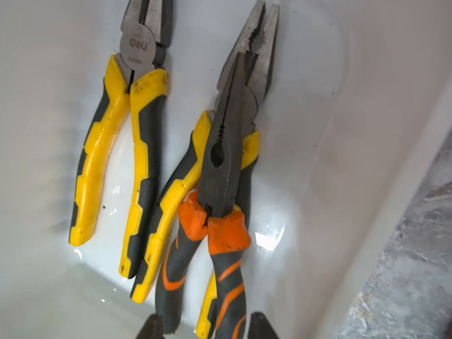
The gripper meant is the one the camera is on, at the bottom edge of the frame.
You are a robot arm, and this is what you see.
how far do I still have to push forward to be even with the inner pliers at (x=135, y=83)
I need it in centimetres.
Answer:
8.2 centimetres or so.
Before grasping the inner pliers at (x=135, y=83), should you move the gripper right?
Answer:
nope
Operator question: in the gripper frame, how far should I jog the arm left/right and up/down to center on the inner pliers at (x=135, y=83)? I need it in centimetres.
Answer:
Move 4.0 centimetres to the left and 6.7 centimetres up.
